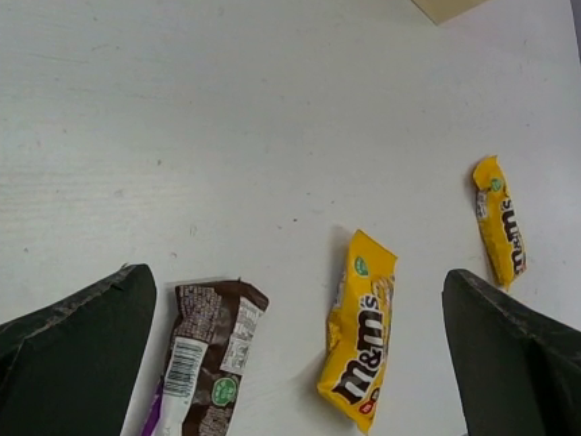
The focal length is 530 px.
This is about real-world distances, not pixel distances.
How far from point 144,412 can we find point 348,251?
0.566ft

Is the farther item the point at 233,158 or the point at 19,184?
the point at 233,158

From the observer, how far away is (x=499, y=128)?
22.53 inches

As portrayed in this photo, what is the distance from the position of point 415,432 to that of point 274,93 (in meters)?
0.29

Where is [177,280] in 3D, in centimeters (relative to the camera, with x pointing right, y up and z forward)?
(-6.6, -3.7, 31.6)

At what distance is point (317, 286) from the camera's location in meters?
0.38

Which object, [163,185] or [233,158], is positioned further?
[233,158]

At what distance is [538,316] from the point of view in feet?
0.34

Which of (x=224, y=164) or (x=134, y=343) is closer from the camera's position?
(x=134, y=343)

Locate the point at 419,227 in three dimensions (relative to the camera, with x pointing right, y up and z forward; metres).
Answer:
(0.114, -0.008, 0.463)

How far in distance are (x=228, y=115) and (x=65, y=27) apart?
107 millimetres

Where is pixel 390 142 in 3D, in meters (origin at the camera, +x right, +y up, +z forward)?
(0.086, 0.065, 0.453)

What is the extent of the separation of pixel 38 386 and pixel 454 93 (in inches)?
19.90

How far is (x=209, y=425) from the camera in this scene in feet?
0.98

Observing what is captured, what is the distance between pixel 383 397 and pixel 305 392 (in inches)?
3.16

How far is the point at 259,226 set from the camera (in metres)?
0.36

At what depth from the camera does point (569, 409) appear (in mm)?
74

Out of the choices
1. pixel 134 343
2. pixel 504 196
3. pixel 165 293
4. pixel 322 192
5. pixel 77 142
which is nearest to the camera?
pixel 134 343

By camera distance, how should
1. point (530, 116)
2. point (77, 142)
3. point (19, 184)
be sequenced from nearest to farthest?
1. point (19, 184)
2. point (77, 142)
3. point (530, 116)

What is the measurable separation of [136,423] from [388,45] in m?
0.36

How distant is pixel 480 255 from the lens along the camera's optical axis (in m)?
0.52

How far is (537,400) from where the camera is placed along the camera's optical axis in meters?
0.09

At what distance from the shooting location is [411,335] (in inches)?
17.27
